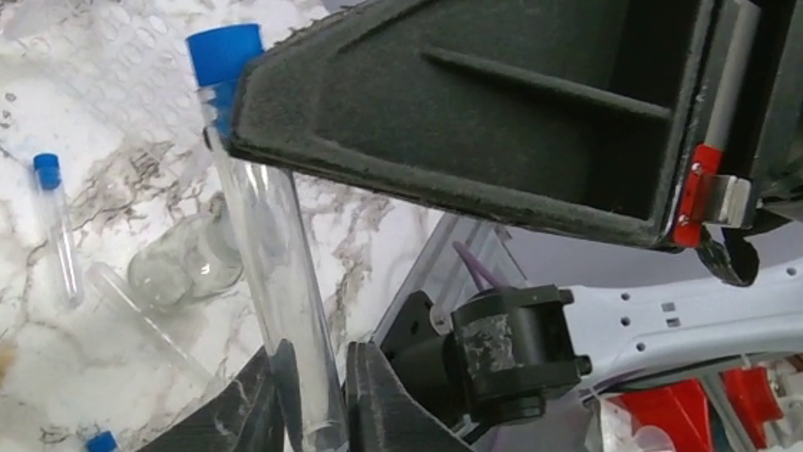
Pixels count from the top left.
farther of the blue cap located at [225, 48] and the bottle located at [187, 267] = bottle
the blue cap located at [225, 48] grasp width (centimetres) = 1.2
